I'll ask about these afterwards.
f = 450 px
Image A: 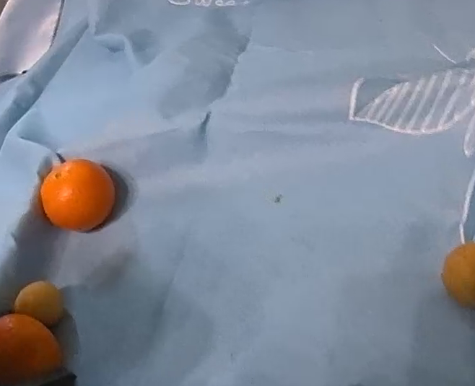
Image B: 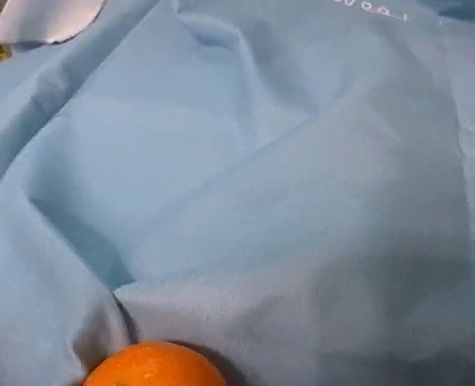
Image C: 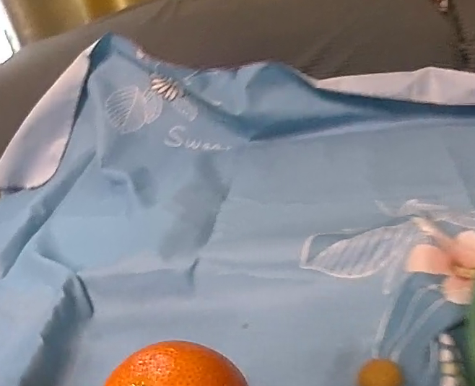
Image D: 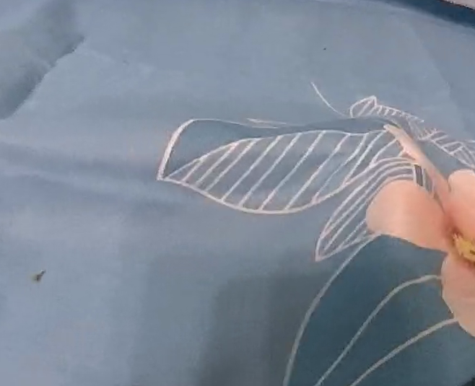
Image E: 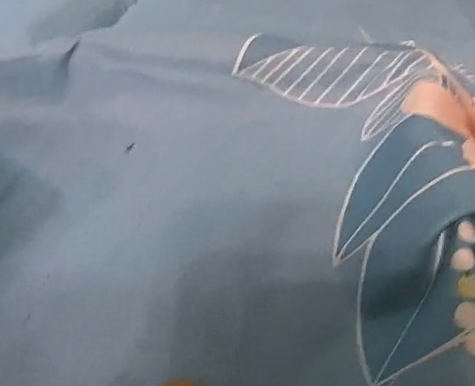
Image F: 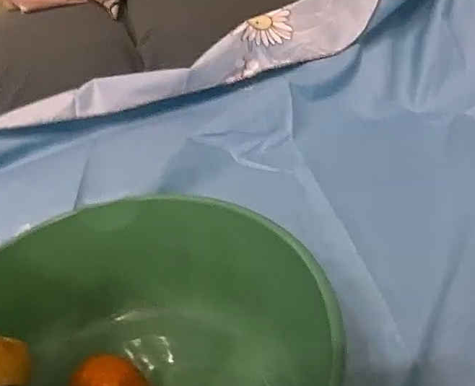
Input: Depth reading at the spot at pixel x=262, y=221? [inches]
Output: 7.7
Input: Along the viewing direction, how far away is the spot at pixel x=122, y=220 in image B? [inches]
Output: 6.9
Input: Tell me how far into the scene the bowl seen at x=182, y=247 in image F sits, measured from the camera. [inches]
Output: 9.1
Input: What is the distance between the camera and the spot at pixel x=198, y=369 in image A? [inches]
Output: 7.0
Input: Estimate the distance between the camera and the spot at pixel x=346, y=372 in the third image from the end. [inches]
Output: 4.7
